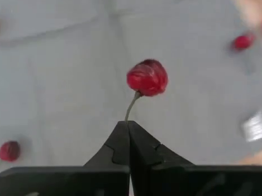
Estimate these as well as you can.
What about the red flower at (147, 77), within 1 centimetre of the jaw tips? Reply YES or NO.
NO.
